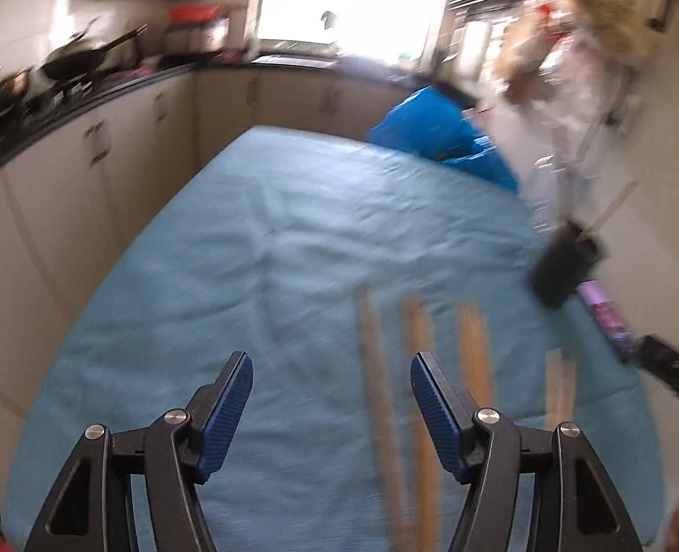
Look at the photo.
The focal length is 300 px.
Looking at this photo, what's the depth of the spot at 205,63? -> roughly 113.6cm
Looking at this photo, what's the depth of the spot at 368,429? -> roughly 18.5cm
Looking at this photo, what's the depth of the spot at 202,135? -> roughly 140.3cm
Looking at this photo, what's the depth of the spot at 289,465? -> roughly 15.7cm
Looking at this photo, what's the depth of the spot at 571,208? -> roughly 44.2cm
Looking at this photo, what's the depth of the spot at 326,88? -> roughly 123.4cm
